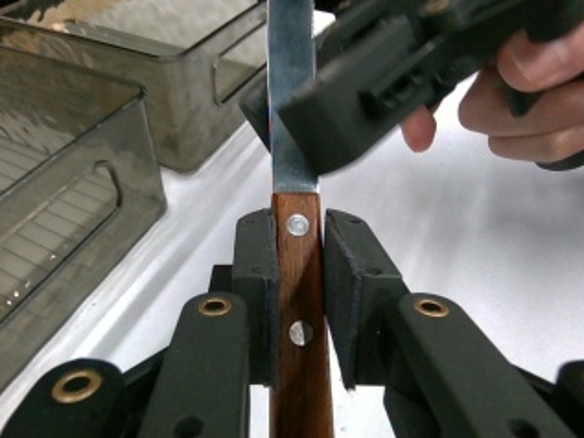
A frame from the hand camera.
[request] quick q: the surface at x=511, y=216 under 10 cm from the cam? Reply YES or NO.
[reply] NO
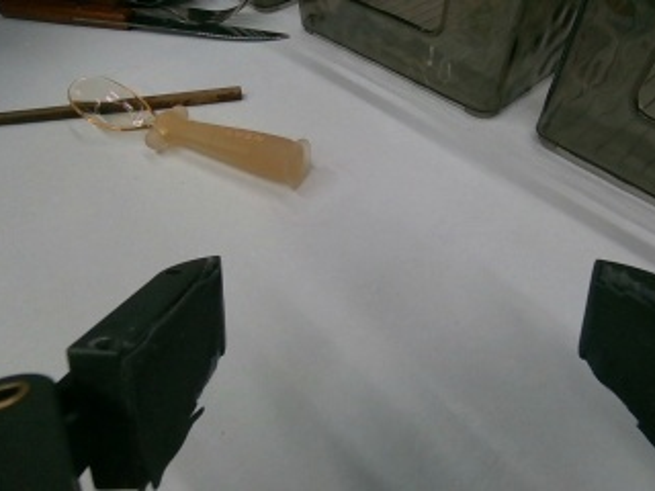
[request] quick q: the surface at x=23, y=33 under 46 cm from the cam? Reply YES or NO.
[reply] YES
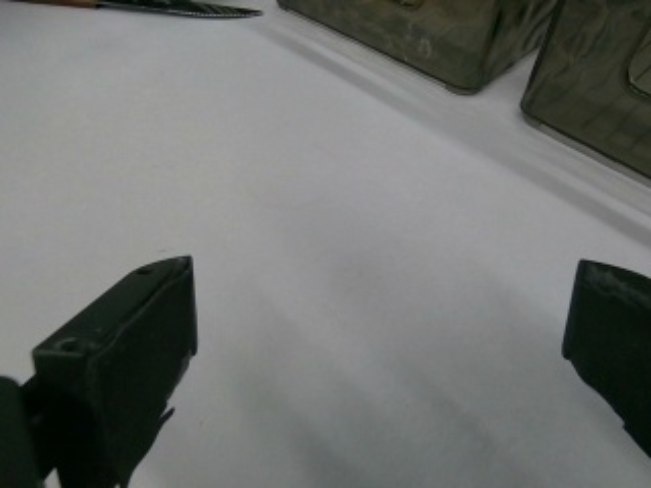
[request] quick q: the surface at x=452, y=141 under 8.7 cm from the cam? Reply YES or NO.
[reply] NO
